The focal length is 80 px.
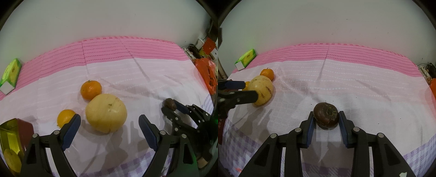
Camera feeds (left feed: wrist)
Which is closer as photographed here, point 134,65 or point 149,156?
point 149,156

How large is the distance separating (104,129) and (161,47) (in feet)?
1.346

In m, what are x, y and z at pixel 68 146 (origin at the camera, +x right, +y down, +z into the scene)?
(-0.042, 0.055, 0.065)

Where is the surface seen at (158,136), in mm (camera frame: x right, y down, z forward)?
(48, 43, 62)

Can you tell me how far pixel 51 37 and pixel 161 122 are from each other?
41.9 centimetres

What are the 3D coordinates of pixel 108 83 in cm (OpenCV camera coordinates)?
(-0.2, -1.9, 18.3)

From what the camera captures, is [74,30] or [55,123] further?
[74,30]

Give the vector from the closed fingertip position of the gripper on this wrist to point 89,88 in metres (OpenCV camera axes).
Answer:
(-0.033, -0.041, 0.008)

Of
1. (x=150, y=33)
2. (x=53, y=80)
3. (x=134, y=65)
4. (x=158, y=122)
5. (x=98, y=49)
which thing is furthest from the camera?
(x=150, y=33)

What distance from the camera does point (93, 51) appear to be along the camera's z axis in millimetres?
235

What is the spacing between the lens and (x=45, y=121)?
13.0 cm

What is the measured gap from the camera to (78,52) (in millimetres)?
232

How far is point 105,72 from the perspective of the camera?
19.7cm

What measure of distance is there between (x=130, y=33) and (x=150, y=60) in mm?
166

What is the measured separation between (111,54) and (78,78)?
12.3 centimetres

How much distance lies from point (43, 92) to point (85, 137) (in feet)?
0.492

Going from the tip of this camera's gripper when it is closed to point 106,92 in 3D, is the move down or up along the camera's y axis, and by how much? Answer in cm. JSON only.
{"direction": "up", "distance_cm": 3.4}

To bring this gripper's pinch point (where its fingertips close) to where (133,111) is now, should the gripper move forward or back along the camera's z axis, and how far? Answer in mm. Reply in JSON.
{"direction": "forward", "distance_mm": 28}

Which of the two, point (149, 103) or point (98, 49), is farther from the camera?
point (98, 49)

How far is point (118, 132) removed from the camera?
0.137 meters

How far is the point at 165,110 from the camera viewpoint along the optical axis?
0.148 metres

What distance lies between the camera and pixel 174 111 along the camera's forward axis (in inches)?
6.24

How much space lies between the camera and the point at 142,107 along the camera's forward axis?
0.534 ft

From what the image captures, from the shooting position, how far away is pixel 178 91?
0.191 m

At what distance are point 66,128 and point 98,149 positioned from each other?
8.2 centimetres

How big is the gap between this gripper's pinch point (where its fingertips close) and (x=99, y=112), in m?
0.027

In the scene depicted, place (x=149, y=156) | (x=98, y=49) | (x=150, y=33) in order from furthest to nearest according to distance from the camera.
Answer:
(x=150, y=33)
(x=98, y=49)
(x=149, y=156)
